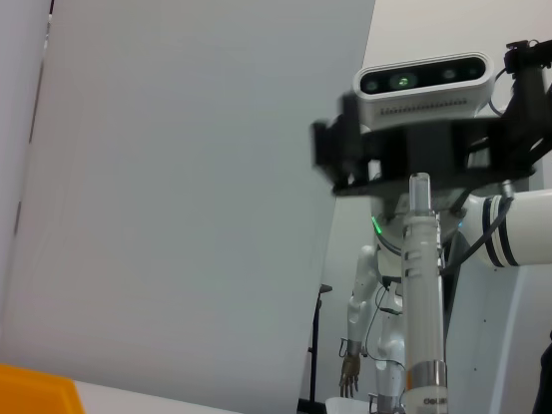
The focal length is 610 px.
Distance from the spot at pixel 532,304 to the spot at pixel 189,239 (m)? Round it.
Looks like 2.36 meters.
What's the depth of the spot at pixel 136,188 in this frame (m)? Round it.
0.78 meters or so.
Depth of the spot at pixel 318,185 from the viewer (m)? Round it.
Its depth is about 0.78 meters.
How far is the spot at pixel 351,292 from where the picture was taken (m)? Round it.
It's about 2.69 meters away.
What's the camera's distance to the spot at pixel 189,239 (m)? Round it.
Roughly 0.78 meters from the viewpoint.
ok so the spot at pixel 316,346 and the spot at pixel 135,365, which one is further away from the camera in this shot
The spot at pixel 316,346 is further away.
